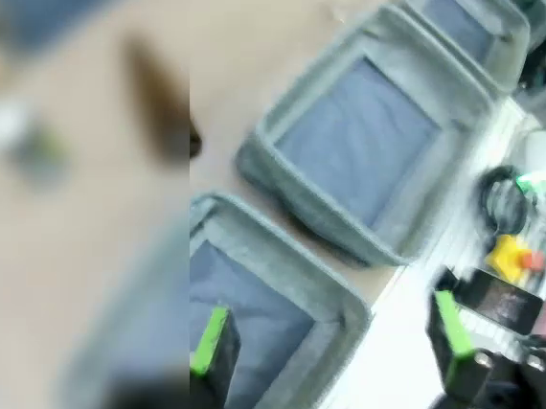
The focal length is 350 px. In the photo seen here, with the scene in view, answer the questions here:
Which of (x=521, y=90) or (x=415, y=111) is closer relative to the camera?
(x=415, y=111)

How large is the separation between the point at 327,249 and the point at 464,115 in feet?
0.960

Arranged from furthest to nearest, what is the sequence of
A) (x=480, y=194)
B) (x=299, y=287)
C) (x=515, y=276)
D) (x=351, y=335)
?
(x=480, y=194) > (x=515, y=276) > (x=299, y=287) > (x=351, y=335)

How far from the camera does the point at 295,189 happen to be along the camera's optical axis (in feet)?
1.156

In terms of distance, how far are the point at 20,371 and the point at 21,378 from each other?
0.42 inches

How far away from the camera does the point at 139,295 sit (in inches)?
14.58

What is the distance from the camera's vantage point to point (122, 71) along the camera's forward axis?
0.443 metres

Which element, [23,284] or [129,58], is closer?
[23,284]

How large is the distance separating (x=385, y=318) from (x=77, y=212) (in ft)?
1.679

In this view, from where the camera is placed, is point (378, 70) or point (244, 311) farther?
point (378, 70)

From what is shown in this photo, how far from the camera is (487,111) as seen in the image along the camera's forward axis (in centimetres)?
42.7

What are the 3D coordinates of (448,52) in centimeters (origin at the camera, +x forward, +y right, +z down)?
(46.3, 27.6, -24.2)

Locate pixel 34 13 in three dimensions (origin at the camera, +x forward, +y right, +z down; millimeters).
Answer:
(436, -414, -337)

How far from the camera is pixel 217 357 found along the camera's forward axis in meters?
0.104

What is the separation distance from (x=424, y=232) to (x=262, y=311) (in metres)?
0.210

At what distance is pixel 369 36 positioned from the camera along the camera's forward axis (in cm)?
45.0

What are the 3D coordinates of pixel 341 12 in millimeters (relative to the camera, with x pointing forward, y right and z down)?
(523, 116, -327)

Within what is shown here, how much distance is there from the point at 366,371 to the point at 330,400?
0.080 meters

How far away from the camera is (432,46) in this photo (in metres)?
0.433

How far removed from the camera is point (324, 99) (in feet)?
1.551

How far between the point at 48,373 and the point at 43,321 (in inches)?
2.65

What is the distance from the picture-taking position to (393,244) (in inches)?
16.65

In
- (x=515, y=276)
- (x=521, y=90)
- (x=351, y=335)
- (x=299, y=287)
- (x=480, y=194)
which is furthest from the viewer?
(x=521, y=90)
